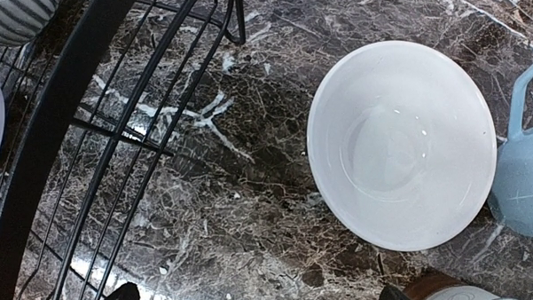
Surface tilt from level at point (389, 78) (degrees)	42
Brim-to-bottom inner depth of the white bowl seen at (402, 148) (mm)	50
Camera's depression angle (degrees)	81
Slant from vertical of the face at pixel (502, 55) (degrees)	90
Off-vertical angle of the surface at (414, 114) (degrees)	21
